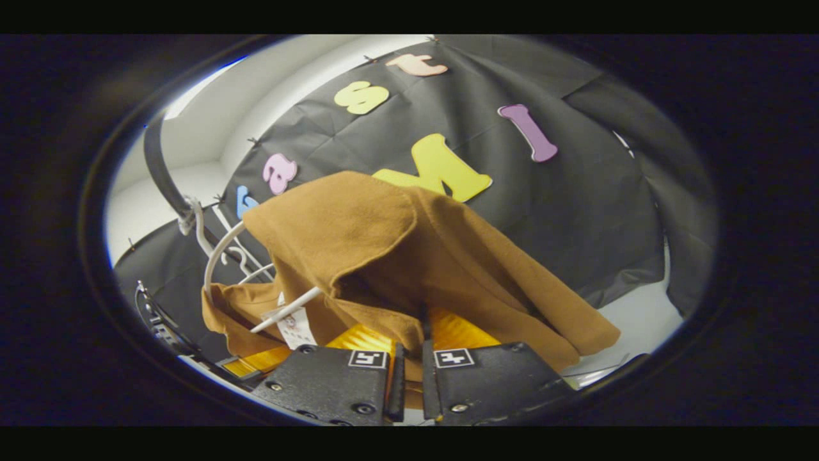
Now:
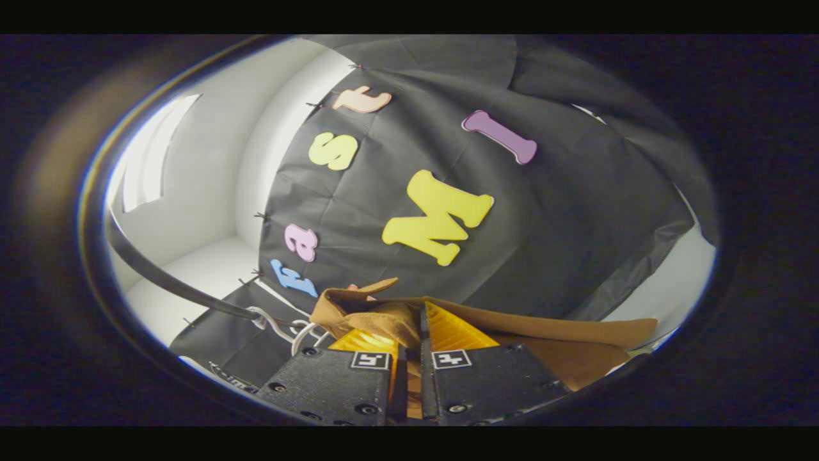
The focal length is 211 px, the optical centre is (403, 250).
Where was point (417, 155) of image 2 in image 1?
[439, 121]
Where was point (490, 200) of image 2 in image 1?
[488, 181]
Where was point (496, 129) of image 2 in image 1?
[528, 124]
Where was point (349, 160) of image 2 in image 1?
[371, 108]
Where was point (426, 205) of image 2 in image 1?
[423, 167]
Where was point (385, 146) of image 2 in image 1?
[413, 105]
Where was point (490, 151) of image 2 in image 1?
[511, 139]
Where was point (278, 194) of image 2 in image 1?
[282, 124]
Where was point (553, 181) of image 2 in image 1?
[557, 189]
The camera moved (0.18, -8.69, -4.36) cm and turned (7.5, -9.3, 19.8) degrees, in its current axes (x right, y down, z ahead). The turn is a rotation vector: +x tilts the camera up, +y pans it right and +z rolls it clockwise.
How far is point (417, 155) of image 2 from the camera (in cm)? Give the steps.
In image 1: (439, 121)
Lens distortion: too large to triangulate
Depth by eye ≈ 74.4 cm
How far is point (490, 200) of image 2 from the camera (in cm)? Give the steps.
In image 1: (488, 181)
Lens distortion: too large to triangulate
Depth by eye ≈ 71.8 cm
